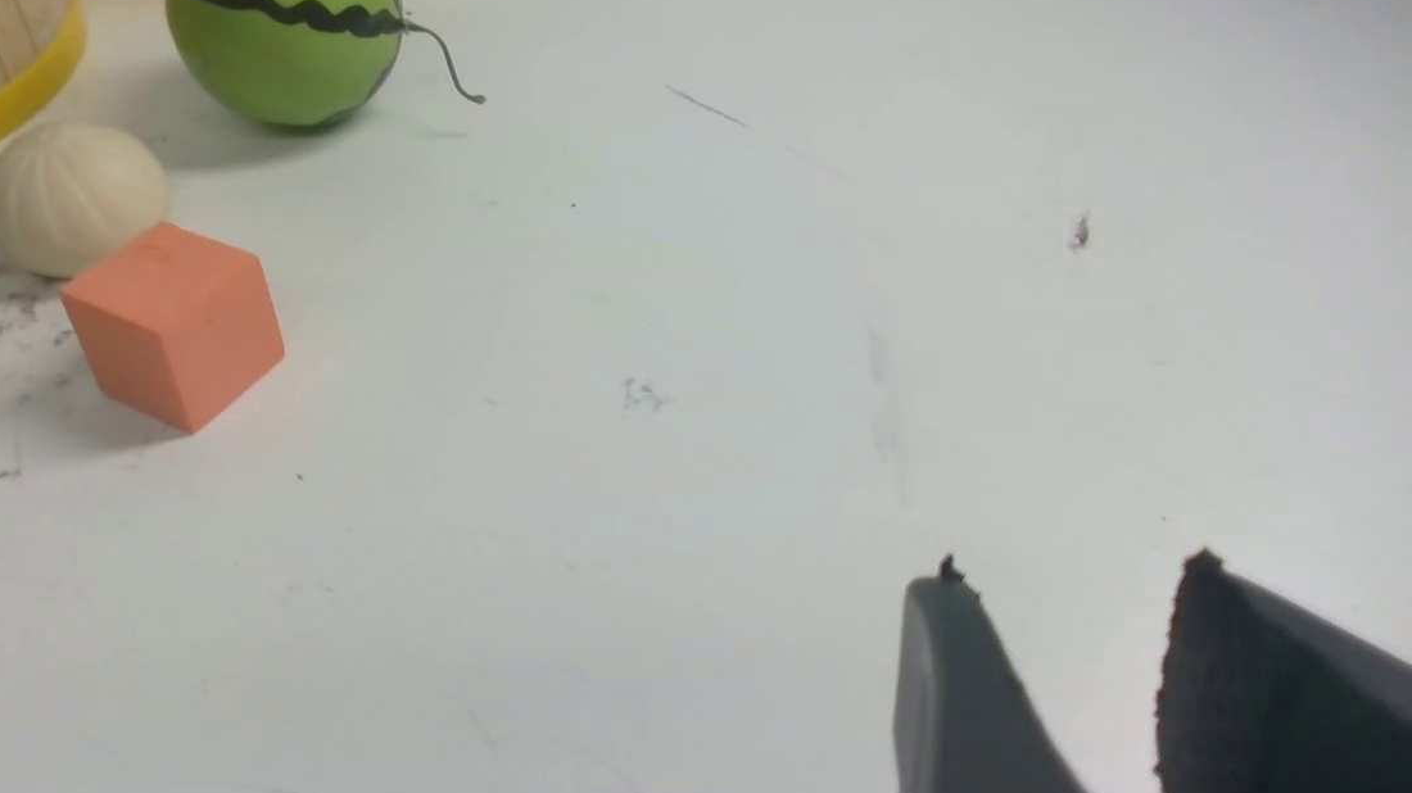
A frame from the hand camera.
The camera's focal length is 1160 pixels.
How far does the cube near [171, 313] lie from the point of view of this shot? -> 28.2 centimetres.
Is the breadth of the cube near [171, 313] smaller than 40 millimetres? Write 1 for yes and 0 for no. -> 0
